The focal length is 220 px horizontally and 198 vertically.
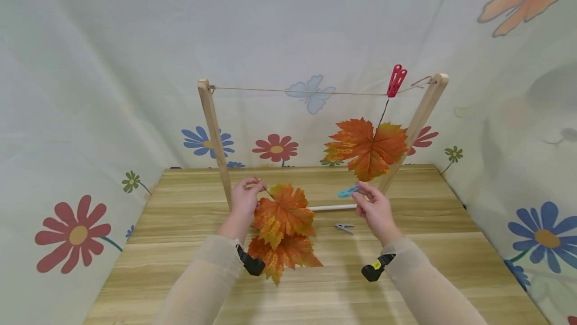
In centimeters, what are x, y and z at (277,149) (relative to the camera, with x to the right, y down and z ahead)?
(-5.4, -5.2, 73.1)

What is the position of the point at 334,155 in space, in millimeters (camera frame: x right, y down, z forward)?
(91, -20, 500)

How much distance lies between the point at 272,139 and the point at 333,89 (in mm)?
245

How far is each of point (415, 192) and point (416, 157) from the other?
0.540 ft

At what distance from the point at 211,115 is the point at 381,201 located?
38.9 cm

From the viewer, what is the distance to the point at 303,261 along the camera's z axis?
568 mm

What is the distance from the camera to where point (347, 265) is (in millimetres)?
568

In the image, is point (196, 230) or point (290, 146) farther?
point (290, 146)

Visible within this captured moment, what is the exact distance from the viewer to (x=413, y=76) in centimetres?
52.5

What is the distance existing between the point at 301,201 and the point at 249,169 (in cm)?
33.2

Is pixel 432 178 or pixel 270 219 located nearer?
pixel 270 219

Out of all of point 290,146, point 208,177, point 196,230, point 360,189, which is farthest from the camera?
point 208,177

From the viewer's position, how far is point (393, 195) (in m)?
0.737

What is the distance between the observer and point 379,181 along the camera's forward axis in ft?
1.969

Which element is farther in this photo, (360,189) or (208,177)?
(208,177)

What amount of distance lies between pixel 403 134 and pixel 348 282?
15.93 inches

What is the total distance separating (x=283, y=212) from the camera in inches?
21.70

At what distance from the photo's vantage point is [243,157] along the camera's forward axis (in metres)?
0.770

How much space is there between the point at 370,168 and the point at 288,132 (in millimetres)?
282

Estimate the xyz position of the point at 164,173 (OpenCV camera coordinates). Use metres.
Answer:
(-0.474, 0.038, 0.810)

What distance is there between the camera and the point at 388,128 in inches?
17.31

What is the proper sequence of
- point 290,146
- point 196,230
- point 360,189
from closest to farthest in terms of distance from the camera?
point 360,189 < point 196,230 < point 290,146

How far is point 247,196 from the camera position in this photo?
47.9 centimetres
